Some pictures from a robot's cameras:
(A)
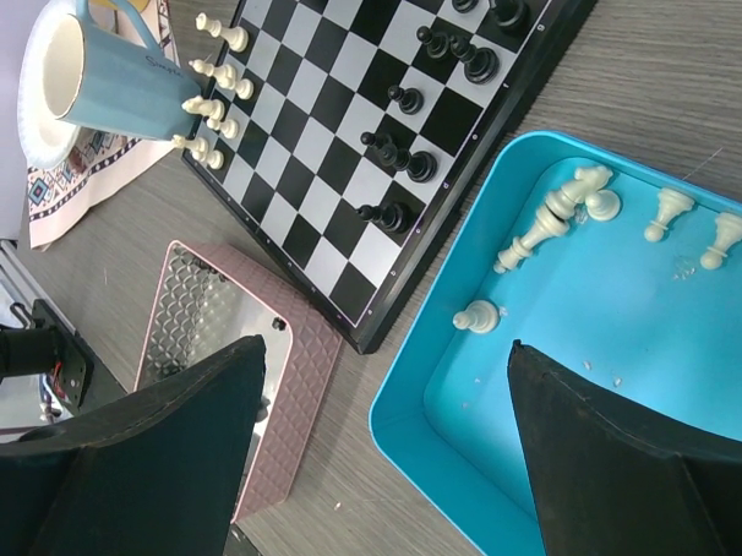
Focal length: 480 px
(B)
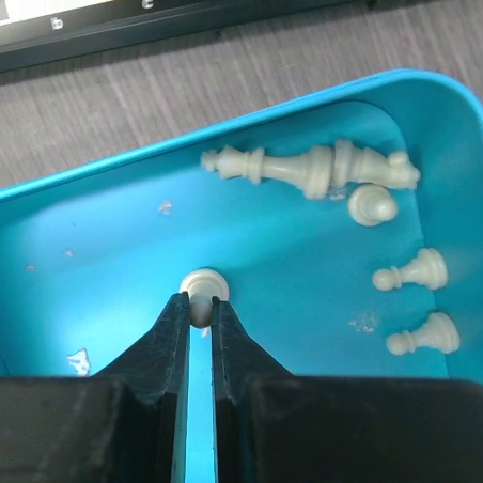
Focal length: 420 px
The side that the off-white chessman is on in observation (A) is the left.
